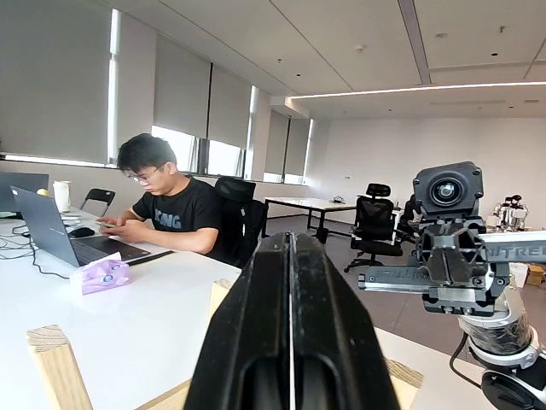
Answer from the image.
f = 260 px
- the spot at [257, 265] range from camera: 7.0 centimetres.
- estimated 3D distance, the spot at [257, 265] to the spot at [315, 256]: 1.6 centimetres.
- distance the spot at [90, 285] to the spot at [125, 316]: 16.7 centimetres.
